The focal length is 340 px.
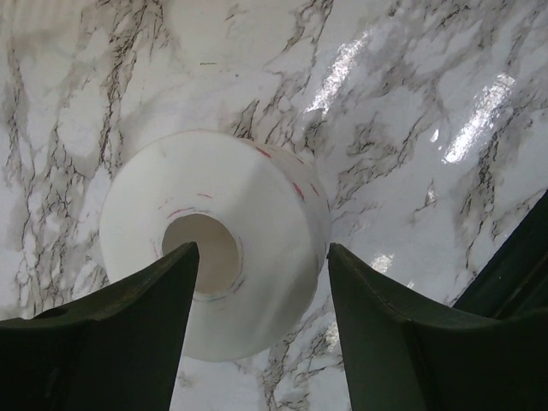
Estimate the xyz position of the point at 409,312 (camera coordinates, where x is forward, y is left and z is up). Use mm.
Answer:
(74, -30, -23)

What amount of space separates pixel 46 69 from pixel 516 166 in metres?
0.379

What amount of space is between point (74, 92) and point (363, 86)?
239mm

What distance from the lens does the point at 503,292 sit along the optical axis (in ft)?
0.798

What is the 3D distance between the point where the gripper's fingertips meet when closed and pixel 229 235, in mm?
23

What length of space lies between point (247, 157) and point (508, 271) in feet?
0.702

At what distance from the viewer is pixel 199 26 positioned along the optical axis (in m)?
0.255

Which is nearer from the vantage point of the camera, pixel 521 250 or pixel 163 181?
pixel 163 181

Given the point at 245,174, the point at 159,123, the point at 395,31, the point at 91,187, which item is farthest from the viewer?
the point at 91,187

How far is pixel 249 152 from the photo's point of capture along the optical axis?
14.5 cm

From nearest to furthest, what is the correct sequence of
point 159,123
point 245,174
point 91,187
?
point 245,174 → point 159,123 → point 91,187

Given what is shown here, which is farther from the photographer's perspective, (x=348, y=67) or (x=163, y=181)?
(x=348, y=67)

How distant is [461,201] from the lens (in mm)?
239

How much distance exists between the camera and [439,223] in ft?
0.799

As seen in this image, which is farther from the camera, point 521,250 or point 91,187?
point 91,187

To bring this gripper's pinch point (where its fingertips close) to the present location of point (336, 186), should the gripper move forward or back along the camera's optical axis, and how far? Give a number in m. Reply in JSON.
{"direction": "forward", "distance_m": 0.105}

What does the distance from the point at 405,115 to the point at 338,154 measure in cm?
5.4

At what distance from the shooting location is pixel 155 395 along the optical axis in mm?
98

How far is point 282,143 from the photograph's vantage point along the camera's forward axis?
25.6 centimetres

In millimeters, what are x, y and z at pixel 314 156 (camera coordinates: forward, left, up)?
(253, -29, 40)

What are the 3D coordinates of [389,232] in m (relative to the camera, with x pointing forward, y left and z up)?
(0.251, -0.085, -0.017)

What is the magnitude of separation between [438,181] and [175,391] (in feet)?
0.952

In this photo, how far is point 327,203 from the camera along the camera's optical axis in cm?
25.1

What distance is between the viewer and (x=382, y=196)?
0.248 meters

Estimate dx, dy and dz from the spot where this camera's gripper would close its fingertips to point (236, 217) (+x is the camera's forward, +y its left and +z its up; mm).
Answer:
(0, 11, 15)

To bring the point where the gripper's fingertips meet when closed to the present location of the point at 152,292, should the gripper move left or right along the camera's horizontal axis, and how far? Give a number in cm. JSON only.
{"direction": "left", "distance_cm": 2.9}

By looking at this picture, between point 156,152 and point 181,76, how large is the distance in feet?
0.450
